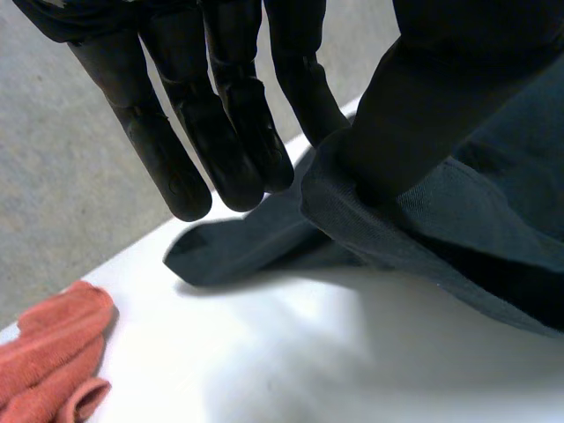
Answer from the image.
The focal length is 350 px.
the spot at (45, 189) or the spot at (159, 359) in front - The spot at (159, 359)
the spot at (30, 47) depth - 539 mm
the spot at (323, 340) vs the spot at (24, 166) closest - The spot at (323, 340)
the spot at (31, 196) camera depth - 601 mm
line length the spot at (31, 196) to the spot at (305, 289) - 545 mm
